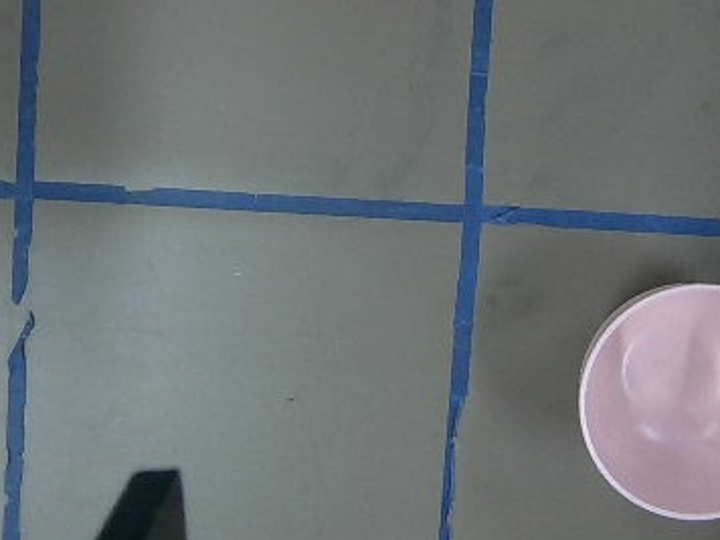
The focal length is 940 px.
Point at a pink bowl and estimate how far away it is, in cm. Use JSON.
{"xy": [698, 379], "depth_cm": 51.7}
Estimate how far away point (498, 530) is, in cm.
52.3
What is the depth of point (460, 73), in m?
0.508
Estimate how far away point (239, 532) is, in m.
0.523
